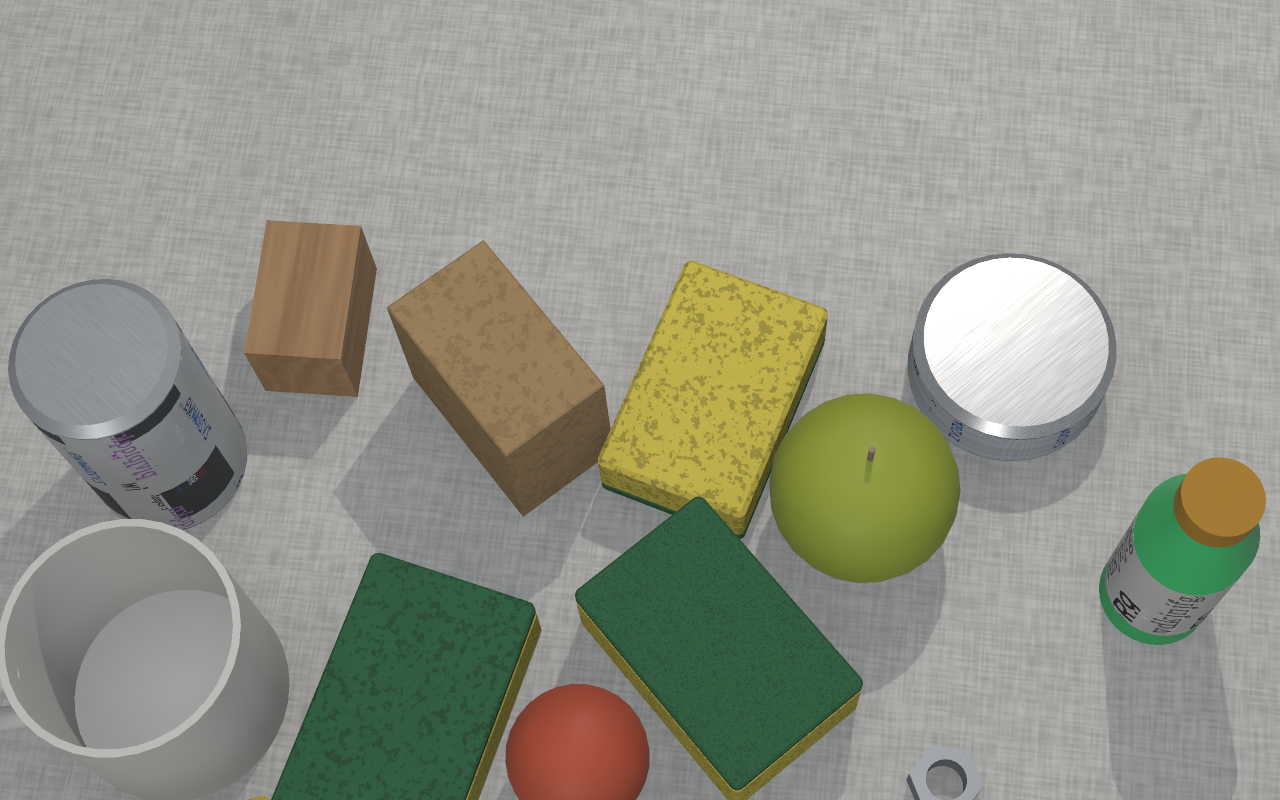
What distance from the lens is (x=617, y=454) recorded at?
2.702ft

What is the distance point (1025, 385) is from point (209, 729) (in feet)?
1.167

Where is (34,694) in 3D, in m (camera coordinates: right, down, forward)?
(-0.234, 0.114, 0.767)

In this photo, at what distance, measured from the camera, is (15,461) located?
2.845ft

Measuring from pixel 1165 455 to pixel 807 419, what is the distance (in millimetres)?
165

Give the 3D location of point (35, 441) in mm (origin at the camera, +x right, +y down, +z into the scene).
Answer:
(-265, 18, 870)

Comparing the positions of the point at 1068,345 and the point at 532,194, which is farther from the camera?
the point at 532,194

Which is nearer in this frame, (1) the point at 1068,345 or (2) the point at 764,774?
(2) the point at 764,774

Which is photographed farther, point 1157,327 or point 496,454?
point 1157,327

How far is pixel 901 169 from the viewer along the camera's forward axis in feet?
2.965

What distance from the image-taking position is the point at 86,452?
2.483ft

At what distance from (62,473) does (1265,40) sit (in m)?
0.579

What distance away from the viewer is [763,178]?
905mm

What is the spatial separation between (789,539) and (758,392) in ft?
0.221

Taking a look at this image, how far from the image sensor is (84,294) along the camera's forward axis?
0.760 m

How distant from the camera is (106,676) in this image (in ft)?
2.710

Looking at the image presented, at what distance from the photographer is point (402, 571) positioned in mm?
807
